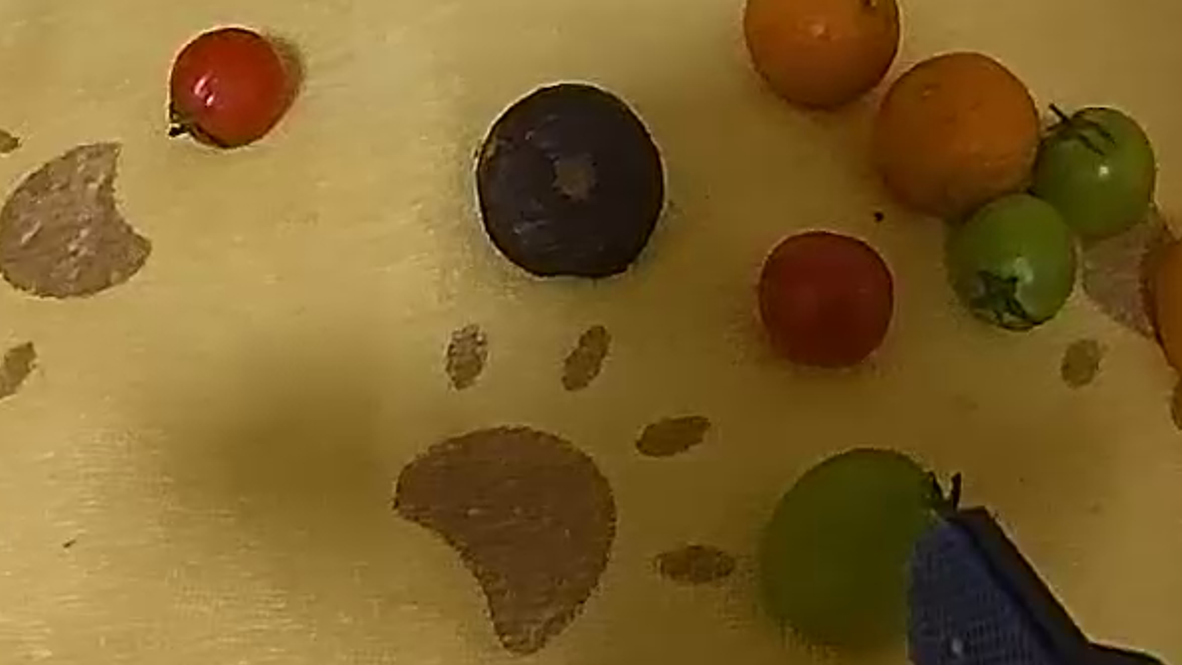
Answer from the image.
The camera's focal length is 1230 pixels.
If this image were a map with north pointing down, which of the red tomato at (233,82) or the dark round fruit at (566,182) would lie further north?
the dark round fruit
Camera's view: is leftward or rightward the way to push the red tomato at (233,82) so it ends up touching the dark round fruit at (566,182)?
rightward
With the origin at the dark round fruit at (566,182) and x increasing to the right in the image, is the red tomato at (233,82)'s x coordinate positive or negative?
negative
